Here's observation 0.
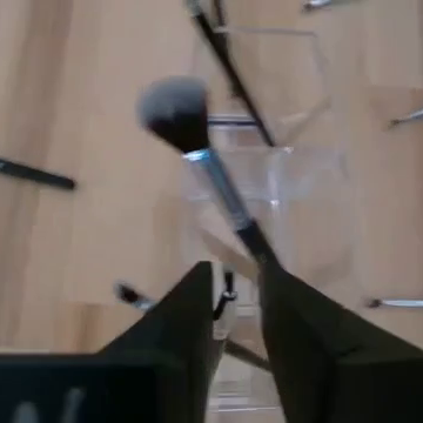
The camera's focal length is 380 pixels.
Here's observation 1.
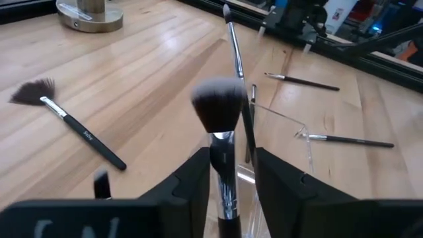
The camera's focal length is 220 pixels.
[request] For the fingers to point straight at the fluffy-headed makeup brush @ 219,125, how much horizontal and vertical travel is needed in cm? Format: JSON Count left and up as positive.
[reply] {"left_cm": 0.7, "up_cm": 2.1}
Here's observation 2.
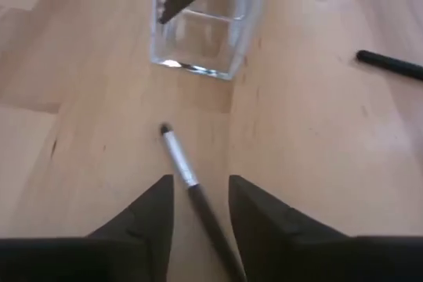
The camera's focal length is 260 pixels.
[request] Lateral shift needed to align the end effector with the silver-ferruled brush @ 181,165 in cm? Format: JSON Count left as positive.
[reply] {"left_cm": 0.9}
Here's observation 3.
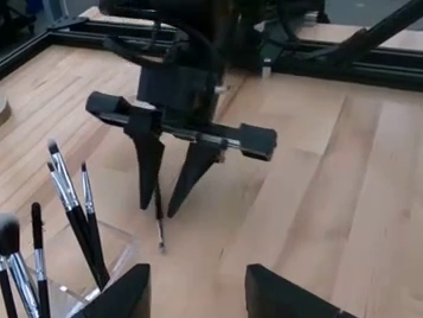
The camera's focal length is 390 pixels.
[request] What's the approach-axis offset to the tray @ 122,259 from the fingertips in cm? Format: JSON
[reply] {"estimate_cm": 22.6}
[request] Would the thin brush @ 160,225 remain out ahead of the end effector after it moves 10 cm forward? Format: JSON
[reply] {"estimate": true}
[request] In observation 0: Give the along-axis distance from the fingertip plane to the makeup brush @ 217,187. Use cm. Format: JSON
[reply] {"estimate_cm": 3.6}
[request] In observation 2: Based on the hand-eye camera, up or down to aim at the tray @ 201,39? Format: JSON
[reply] {"estimate": "up"}
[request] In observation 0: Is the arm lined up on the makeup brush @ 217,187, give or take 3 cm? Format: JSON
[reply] {"estimate": true}
